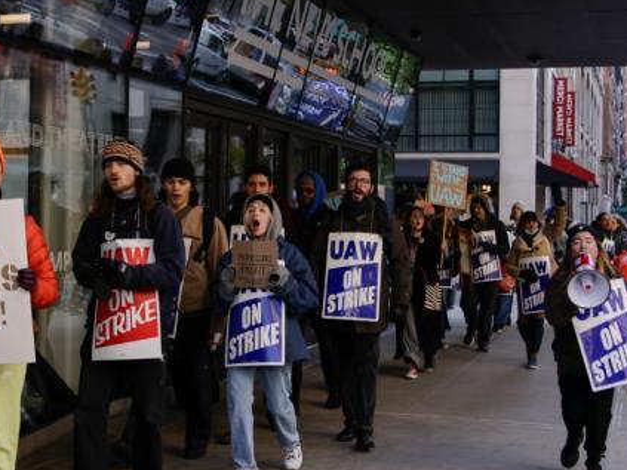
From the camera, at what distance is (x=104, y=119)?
843 cm

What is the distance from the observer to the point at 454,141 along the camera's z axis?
3862 centimetres

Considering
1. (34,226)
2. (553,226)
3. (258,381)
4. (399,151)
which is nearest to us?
(34,226)

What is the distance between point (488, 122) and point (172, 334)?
33198mm

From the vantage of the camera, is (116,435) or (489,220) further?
(489,220)

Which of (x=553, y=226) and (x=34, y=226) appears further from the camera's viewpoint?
(x=553, y=226)

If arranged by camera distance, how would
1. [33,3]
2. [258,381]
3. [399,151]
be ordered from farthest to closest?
[399,151] → [258,381] → [33,3]

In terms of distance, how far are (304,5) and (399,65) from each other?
15.2ft

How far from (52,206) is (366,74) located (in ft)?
27.2

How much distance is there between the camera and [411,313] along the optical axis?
11.2 meters

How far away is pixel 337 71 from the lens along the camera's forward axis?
14134mm

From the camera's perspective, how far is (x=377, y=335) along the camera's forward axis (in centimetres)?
742

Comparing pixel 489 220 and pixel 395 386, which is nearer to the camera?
pixel 395 386

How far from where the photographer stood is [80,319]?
810 centimetres

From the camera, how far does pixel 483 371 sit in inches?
454

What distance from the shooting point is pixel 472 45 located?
16.2 meters

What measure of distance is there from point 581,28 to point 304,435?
8848 millimetres

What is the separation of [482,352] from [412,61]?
18.9 ft

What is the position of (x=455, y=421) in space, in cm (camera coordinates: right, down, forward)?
(110, 145, 847)

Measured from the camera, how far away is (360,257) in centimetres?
746

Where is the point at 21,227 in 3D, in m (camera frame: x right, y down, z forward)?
(-1.34, -0.03, 4.90)

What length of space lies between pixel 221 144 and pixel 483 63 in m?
8.51

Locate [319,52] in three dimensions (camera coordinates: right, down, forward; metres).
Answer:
(0.07, -2.23, 13.19)
